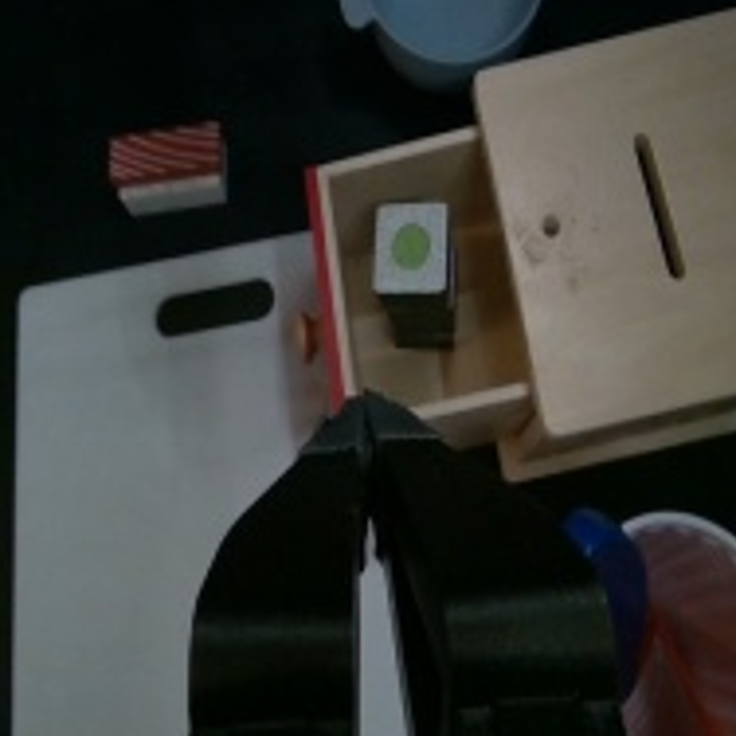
[request] What's the depth to pixel (154, 397)? Use millimeters.
[reply] About 411 millimetres
[request] how far behind the wooden box at pixel (636, 185), depth-wise, is pixel (710, 5)? Use millimeters. (Use "can't see it" if it's out of view.)
[reply] About 153 millimetres
[request] Which has the larger depth value, pixel (687, 557) or pixel (452, 550)?
[reply] Pixel (687, 557)
[request] Range to the red striped toy? Use millimeters. (Use "can't see it" if it's out of view.)
[reply] About 427 millimetres
